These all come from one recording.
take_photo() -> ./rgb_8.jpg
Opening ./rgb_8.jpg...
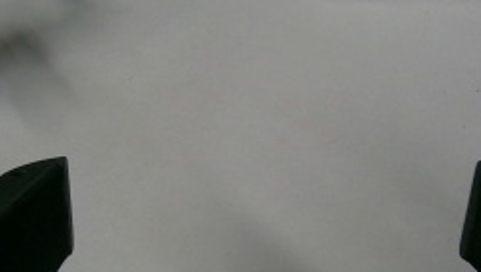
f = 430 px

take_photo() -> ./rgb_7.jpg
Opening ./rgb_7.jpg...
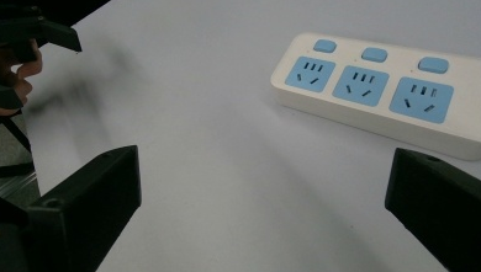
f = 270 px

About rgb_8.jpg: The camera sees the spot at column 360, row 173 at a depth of 7.3 inches.
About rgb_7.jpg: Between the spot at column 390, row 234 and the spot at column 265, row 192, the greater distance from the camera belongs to the spot at column 265, row 192.
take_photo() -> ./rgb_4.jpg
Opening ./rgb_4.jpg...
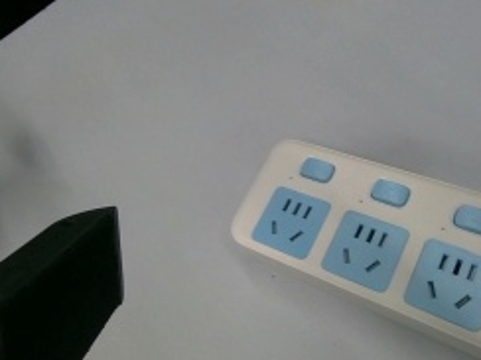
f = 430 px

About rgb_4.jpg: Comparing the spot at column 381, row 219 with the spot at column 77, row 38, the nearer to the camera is the spot at column 381, row 219.
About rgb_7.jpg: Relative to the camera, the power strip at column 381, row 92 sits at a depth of 8.0 inches.
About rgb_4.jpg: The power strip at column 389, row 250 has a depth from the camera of 7.8 inches.
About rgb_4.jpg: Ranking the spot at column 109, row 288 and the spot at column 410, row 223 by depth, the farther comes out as the spot at column 410, row 223.
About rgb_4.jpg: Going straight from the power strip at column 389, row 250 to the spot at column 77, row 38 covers 14.5 inches.
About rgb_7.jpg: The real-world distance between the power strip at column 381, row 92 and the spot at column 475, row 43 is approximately 4.4 inches.
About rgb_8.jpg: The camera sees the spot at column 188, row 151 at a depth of 8.9 inches.
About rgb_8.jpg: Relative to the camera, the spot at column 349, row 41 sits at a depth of 9.4 inches.
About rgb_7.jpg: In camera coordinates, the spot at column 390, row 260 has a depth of 6.9 inches.
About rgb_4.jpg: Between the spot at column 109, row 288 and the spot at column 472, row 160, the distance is 8.6 inches.
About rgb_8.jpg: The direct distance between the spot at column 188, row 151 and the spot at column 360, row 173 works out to 3.5 inches.
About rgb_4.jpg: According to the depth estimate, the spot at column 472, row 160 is 9.2 inches from the camera.
